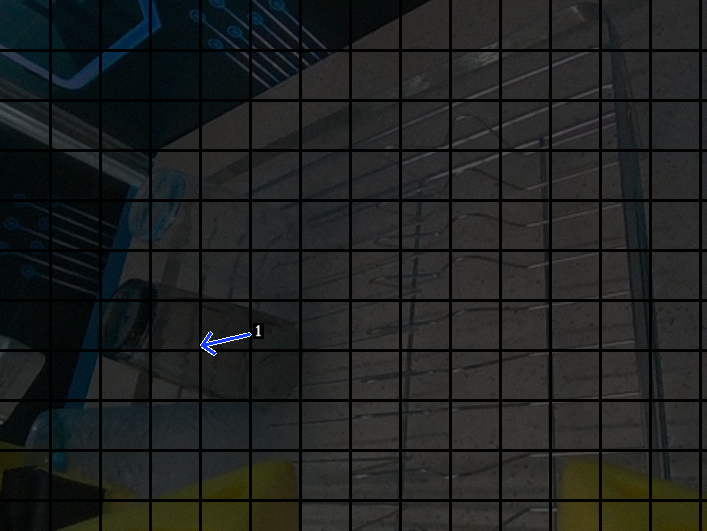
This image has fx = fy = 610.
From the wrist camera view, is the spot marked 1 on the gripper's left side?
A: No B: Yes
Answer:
B: Yes
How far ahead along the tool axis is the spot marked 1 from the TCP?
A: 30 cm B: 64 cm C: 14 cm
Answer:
A: 30 cm
